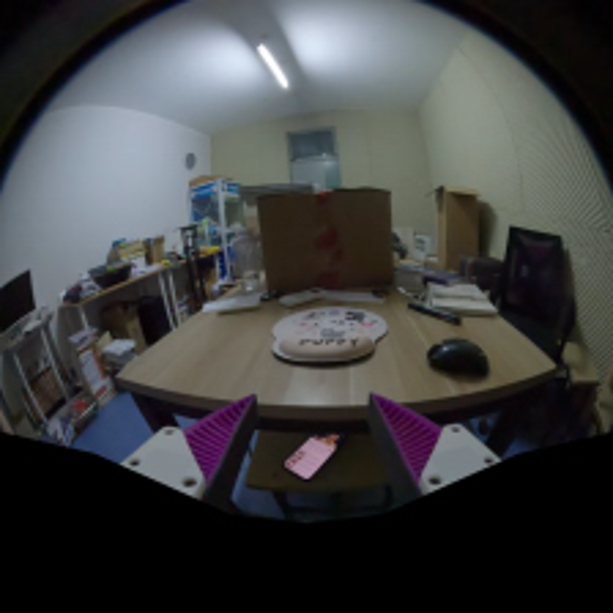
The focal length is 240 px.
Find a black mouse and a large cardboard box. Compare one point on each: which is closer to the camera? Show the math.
Black mouse: at (458, 357), depth ≈ 28.0 cm
Large cardboard box: at (337, 239), depth ≈ 71.5 cm
Comparison: 28.0 < 71.5
Closer: black mouse
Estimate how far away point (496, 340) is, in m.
0.340
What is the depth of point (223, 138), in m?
3.619
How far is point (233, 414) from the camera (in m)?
0.121
